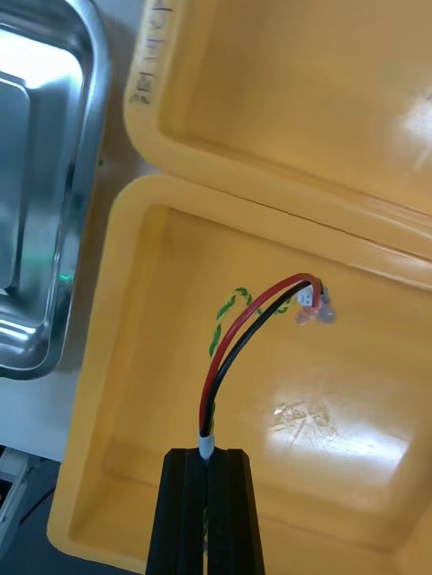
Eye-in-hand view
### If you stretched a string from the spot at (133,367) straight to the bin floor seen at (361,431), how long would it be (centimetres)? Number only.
20.0

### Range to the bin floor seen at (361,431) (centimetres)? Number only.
29.9

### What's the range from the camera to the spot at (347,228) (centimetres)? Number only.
17.7

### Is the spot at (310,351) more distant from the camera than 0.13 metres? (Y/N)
Y

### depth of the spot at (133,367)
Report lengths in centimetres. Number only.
29.1

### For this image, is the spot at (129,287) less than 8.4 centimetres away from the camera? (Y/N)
N

